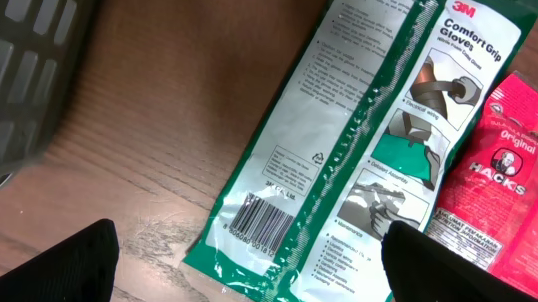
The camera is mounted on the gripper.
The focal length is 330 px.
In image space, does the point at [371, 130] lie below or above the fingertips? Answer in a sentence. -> The point at [371, 130] appears above the fingertips in the frame.
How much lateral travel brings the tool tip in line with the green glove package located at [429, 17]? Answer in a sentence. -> Measured sideways from the fingers, the position of the green glove package is 12.8 cm to the right.
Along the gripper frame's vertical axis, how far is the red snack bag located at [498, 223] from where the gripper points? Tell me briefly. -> You'd move 7.9 cm down.
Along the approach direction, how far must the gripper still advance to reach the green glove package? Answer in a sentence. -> Looking down the gripper's axis, the fingertips are behind the green glove package by 16.6 cm.
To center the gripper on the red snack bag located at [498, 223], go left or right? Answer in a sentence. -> To center on the red snack bag, the arm must translate right.
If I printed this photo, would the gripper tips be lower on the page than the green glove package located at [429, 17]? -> Yes.
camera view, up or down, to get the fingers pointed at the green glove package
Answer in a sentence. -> The gripper, to aim squarely at the green glove package, must move in the image up.
